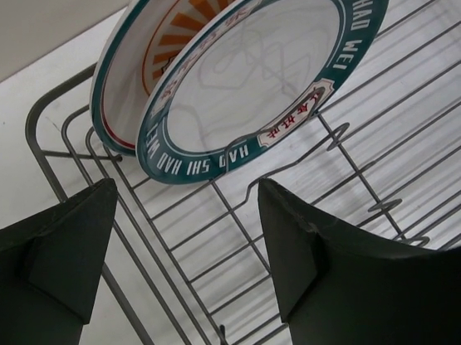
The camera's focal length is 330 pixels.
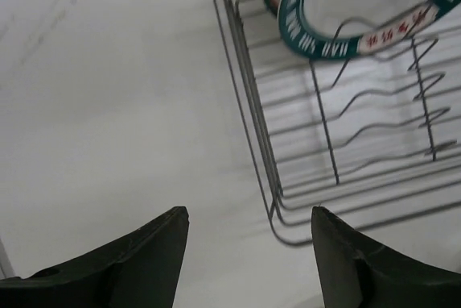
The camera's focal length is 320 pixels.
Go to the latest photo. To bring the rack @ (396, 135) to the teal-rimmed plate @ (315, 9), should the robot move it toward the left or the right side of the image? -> left
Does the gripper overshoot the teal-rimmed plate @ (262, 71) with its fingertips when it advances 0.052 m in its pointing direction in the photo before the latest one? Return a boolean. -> false
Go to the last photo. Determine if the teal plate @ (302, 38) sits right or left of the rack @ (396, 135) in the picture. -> left
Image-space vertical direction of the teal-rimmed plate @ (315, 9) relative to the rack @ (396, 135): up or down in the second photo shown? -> up
